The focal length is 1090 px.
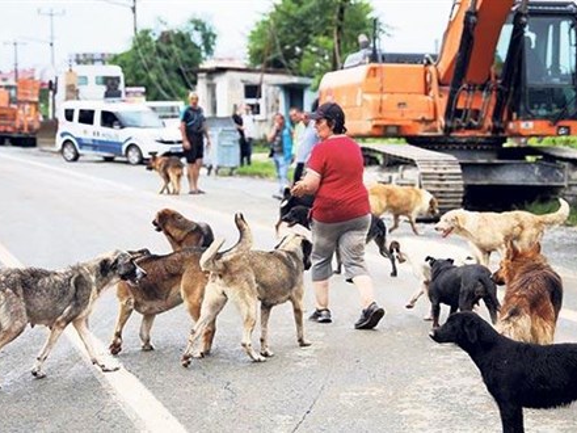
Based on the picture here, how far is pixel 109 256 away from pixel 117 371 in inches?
34.3

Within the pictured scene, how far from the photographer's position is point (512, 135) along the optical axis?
63.2ft

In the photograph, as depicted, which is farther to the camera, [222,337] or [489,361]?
[222,337]

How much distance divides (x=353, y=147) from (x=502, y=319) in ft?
8.57

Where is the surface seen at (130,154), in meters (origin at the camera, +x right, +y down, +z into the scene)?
(-5.40, -2.13, 37.52)

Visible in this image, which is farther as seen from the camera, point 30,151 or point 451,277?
point 30,151

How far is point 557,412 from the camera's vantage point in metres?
6.67

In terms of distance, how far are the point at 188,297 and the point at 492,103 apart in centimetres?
1203

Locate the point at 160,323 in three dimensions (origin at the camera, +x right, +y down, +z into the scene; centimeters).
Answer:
(-114, 96, 983)

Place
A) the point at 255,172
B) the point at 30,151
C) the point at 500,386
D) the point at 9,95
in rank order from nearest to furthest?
the point at 500,386, the point at 255,172, the point at 30,151, the point at 9,95

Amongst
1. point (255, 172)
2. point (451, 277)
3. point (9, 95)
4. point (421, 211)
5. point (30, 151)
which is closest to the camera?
point (451, 277)

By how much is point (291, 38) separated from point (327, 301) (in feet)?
157

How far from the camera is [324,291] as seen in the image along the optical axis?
9.72 metres

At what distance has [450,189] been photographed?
1755 cm

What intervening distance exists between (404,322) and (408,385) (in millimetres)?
2323

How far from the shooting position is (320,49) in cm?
5138

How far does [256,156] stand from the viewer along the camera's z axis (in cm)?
4145

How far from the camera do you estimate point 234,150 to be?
3081 cm

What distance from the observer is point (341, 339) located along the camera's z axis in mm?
9023

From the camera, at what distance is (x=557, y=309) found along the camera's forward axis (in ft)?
25.5

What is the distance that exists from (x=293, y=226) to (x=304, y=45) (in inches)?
1792

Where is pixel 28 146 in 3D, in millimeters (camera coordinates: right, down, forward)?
(-14025, -3782, 59310)
